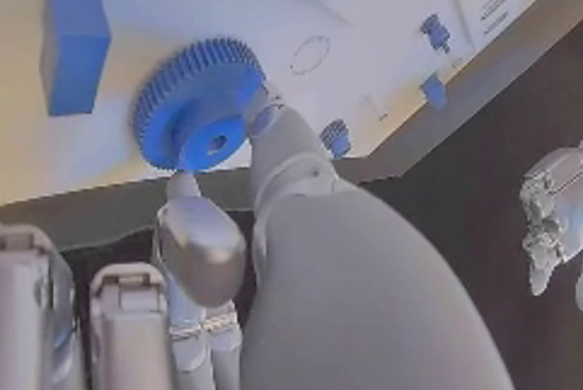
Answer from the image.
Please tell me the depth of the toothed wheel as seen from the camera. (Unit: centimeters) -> About 11.8 centimeters.
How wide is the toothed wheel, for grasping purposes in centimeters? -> About 5.7 centimeters.
